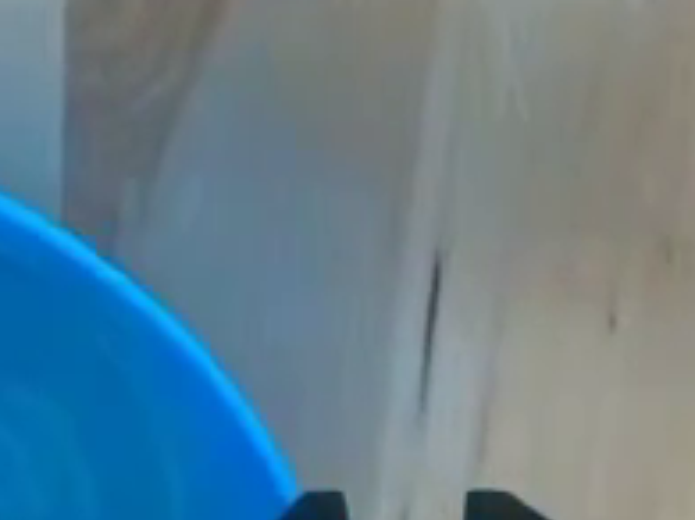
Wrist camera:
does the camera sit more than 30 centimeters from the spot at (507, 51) no
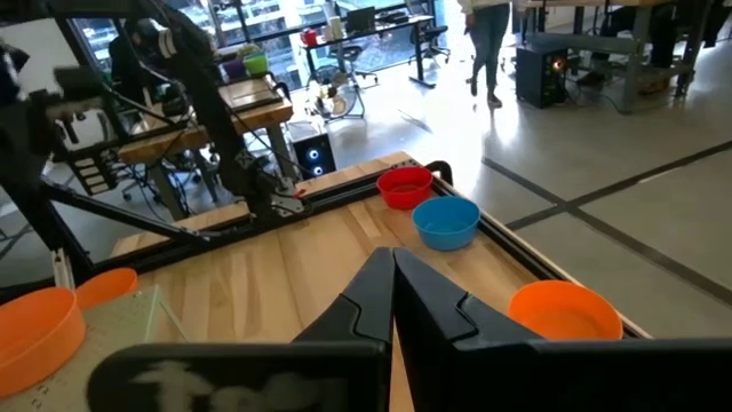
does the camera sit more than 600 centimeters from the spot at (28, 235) no
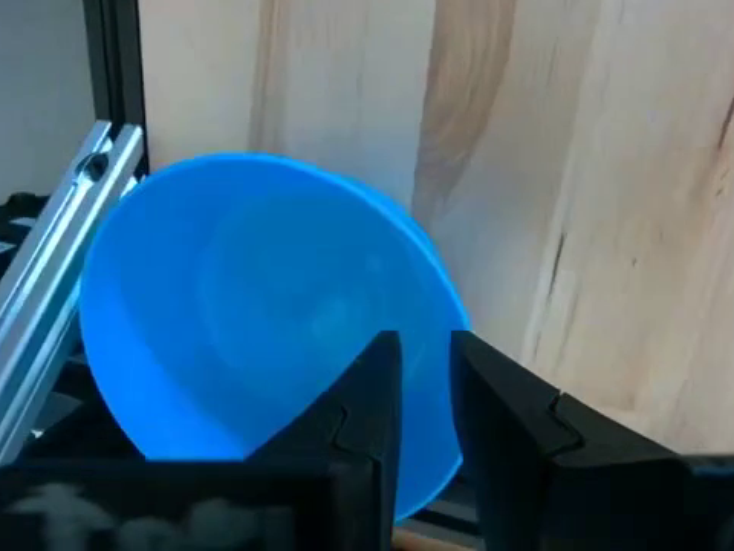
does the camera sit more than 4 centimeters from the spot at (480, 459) yes
